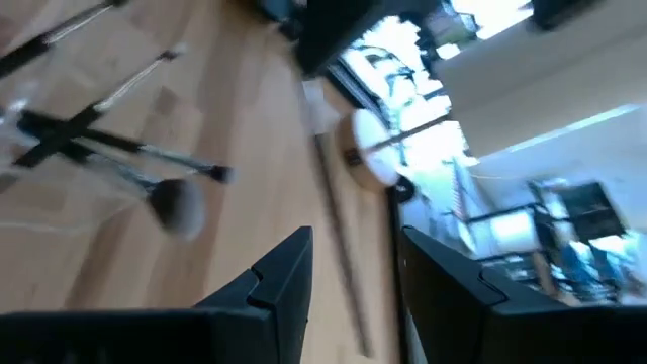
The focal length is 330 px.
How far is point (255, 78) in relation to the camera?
0.394 meters

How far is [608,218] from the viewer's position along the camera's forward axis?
2.327 m

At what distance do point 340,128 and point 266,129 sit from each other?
171mm

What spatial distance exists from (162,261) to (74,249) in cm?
5.5

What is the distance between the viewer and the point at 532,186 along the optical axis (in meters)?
3.283

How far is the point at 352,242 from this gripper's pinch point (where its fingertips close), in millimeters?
356

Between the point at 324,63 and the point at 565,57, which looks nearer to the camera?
the point at 324,63

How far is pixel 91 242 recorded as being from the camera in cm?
20.5

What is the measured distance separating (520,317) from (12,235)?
0.239 metres

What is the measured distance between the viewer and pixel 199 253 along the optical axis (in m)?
0.264

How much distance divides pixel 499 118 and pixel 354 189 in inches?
8.79

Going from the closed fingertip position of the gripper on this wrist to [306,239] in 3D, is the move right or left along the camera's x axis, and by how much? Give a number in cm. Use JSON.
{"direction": "left", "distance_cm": 1.7}

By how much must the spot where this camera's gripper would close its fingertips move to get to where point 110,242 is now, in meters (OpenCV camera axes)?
(-0.156, 0.021, 0.105)

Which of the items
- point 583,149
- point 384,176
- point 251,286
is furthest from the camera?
point 583,149

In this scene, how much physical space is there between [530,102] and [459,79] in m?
0.088

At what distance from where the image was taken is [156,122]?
0.268 meters

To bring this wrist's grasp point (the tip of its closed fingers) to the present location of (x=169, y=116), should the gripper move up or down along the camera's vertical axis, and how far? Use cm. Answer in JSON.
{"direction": "up", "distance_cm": 7.5}

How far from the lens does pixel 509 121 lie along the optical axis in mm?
410

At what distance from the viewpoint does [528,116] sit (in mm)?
400

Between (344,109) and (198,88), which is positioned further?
(344,109)

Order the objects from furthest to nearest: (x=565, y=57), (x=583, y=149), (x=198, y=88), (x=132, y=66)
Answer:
(x=583, y=149) > (x=565, y=57) > (x=198, y=88) > (x=132, y=66)

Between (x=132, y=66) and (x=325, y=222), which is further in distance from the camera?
(x=325, y=222)

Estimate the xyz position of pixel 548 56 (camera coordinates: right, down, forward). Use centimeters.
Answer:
(24.4, -14.1, 36.3)

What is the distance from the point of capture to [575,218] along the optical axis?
2405 mm

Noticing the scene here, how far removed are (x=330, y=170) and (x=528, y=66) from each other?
0.900 ft

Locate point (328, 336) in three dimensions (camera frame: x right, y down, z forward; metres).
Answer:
(-0.003, 0.169, 0.357)

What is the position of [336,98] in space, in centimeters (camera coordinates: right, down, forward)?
(0.9, -14.4, 56.1)
